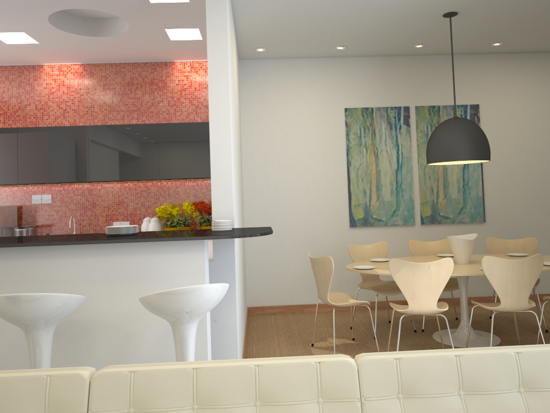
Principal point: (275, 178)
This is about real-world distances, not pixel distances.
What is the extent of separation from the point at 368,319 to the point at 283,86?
2998 mm

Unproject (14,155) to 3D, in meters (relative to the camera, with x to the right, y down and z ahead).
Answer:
(-3.01, -0.27, 5.51)

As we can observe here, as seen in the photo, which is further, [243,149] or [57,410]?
[243,149]

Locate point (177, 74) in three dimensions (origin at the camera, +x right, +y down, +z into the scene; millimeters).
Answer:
(-1224, -1303, 5972)

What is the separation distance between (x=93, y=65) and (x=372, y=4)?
3.52 meters

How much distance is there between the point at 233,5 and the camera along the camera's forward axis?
14.3 feet

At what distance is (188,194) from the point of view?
5.91 metres

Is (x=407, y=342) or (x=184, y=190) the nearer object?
(x=407, y=342)

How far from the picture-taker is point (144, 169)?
556 centimetres

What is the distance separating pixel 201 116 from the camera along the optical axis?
596 centimetres

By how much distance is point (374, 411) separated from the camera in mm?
1370

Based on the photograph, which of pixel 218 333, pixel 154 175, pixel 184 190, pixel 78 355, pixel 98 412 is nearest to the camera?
pixel 98 412

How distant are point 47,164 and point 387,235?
4.17 meters

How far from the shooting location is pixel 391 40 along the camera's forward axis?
18.1ft

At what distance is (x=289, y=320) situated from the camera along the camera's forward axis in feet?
18.2

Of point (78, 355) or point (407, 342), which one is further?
point (407, 342)

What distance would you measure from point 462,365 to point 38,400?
1238 millimetres

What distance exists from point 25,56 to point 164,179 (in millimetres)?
2188

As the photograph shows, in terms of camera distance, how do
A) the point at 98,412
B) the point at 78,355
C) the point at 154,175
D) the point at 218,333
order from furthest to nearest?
the point at 154,175 → the point at 218,333 → the point at 78,355 → the point at 98,412

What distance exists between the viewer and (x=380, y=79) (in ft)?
19.9

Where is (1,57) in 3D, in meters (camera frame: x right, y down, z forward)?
(-3.23, -1.43, 5.60)

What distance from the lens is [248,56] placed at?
593 centimetres

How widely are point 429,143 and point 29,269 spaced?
3626 millimetres
